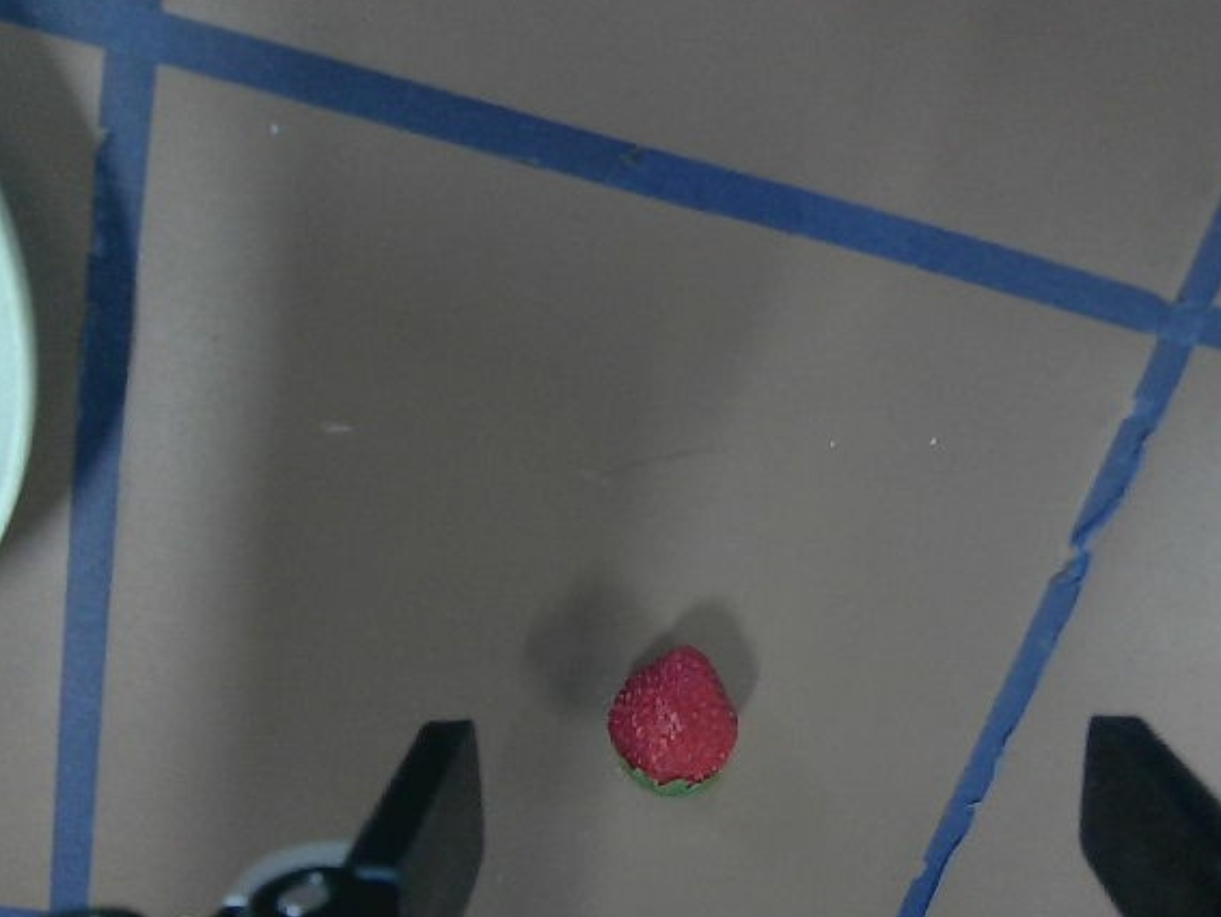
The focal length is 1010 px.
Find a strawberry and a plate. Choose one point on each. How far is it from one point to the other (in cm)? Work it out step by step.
Strawberry: at (671, 721), depth: about 24.9 cm
Plate: at (14, 300), depth: about 19.2 cm
Difference across the image: about 15.5 cm
Depth difference = 24.9 - 19.2 = 5.7 cm
Distance = sqrt(difference across the image^2 + depth difference^2) = sqrt(15.5^2 + 5.7^2) = 16.5 cm
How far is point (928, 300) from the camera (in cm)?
23.5
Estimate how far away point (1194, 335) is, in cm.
24.6
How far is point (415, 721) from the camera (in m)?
0.265
